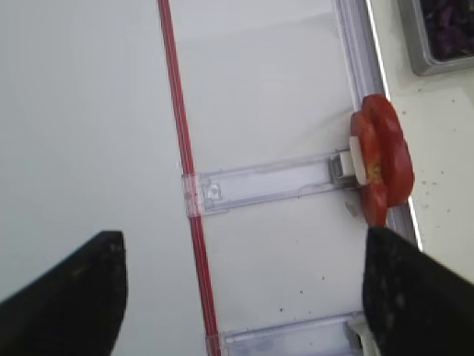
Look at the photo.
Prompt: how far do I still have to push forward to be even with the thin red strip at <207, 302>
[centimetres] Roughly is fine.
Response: 22 centimetres forward.

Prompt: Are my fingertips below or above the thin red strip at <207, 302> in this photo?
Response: Above.

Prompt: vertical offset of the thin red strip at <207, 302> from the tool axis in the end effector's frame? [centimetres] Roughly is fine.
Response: 19 centimetres down.

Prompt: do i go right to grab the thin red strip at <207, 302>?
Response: no

